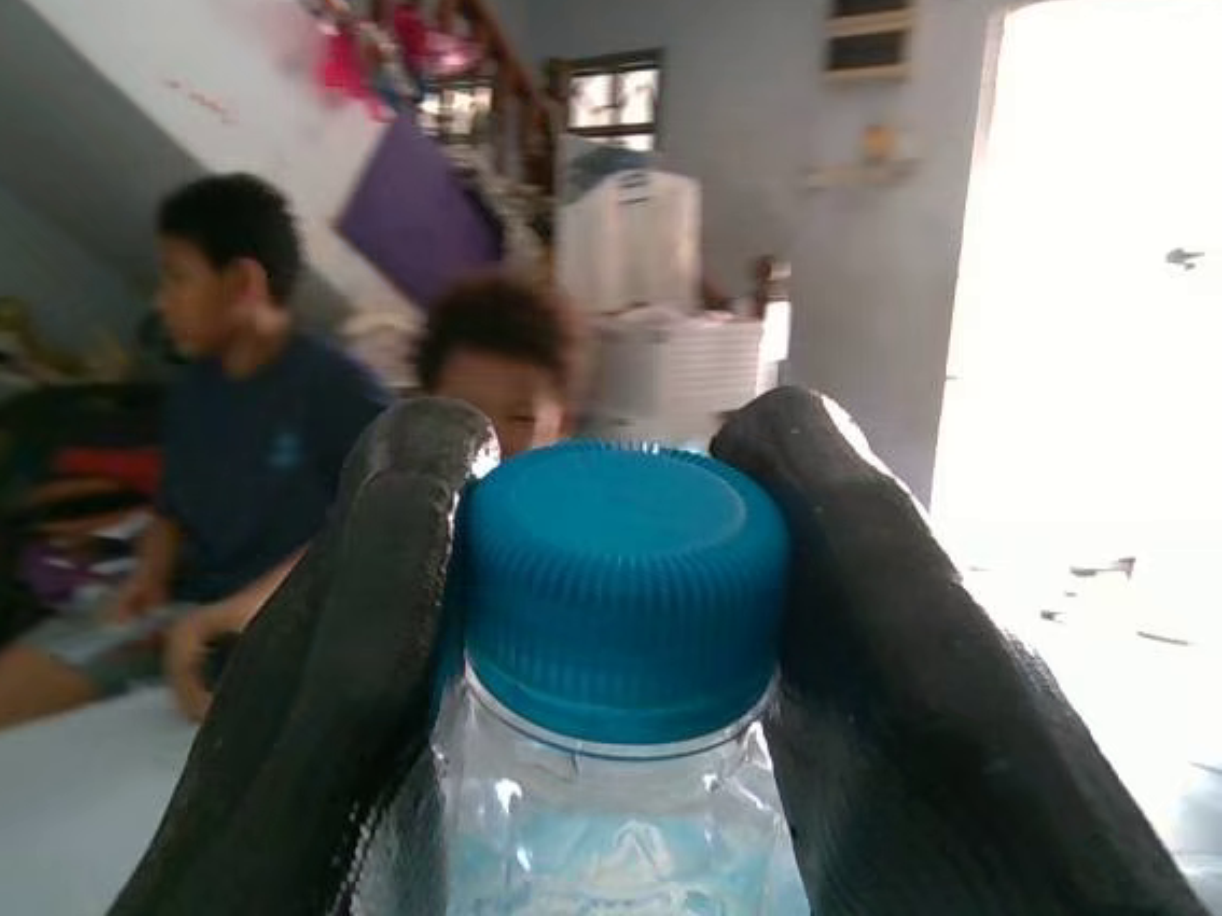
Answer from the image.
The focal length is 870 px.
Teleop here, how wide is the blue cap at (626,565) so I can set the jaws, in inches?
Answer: 1.0
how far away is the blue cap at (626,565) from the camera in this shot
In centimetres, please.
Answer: 6.7
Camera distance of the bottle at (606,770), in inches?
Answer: 2.9
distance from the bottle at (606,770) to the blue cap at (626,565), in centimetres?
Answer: 2.0
